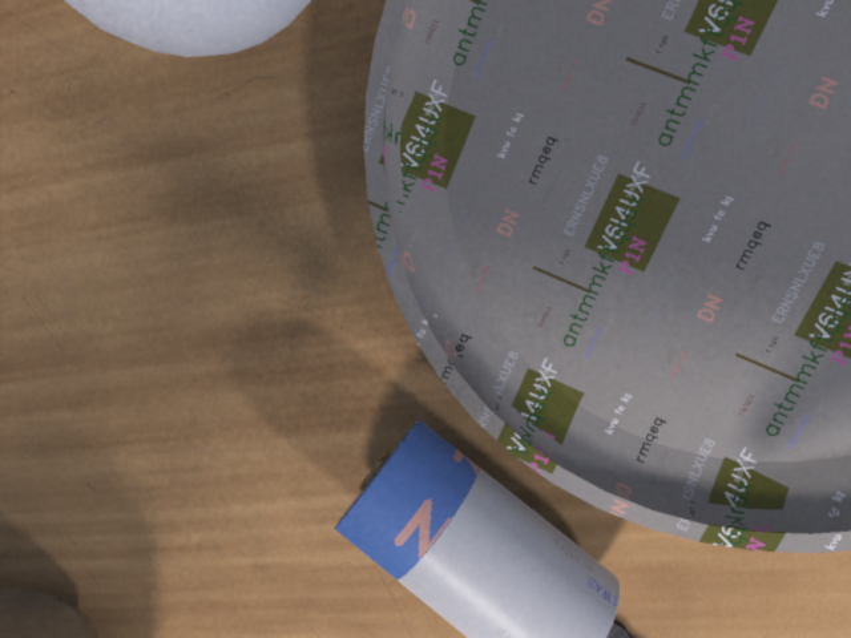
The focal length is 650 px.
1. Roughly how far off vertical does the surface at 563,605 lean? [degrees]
52
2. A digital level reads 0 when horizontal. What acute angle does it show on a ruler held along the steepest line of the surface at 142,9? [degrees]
63
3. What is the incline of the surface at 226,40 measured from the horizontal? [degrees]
89
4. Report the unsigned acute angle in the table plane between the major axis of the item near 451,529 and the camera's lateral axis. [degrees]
36
